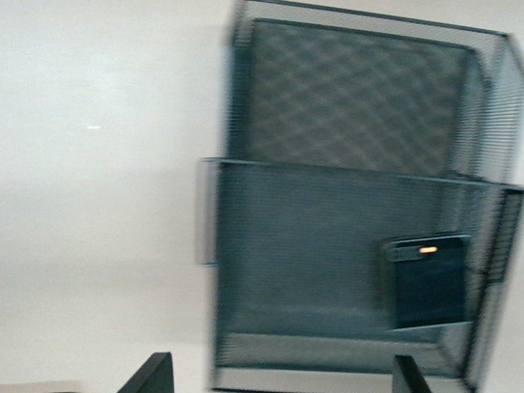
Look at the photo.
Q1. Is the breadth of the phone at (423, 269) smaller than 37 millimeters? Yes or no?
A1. no

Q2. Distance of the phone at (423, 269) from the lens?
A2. 0.314 meters

